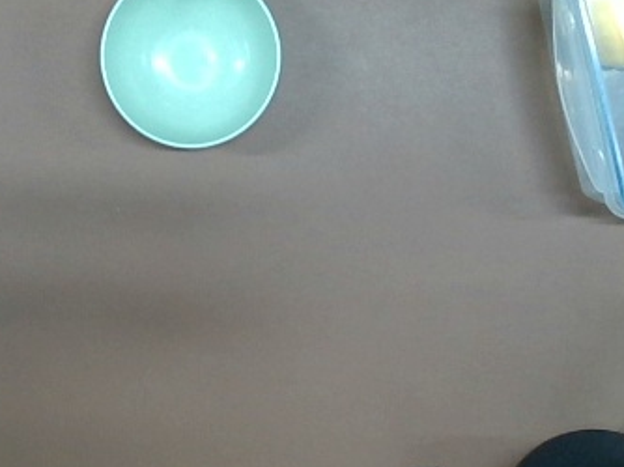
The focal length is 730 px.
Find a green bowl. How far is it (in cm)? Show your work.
Position in the image: (189, 45)
Endpoints: (101, 56), (279, 56)
Size in pixels = 279 - 101 = 178 px
Real size: about 13.7 cm
Distance = focal length * real size / size in pixels = 730 * 13.7 / 178 = 56.2 cm
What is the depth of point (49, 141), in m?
0.604
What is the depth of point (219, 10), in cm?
57.5
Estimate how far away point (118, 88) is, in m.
0.562
